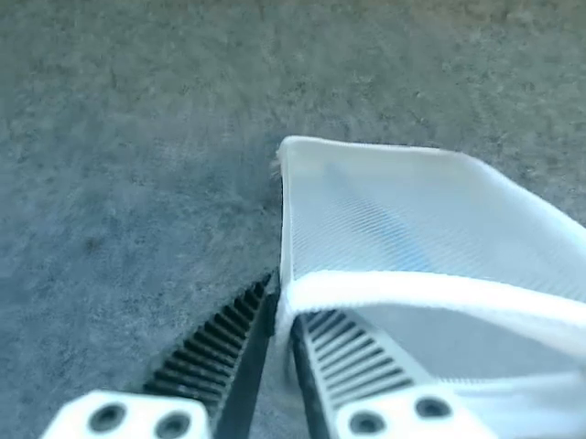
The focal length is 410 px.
So how far away from us is the spot at 371,347 in this picture? Measure in inches. No need to be exact. -> 4
Camera-to-spot at 71,202 range? Measure in inches. No need to be exact. -> 12
Work out how far the spot at 218,369 is from the camera's viewpoint. Measure in inches. No need to be exact. -> 4
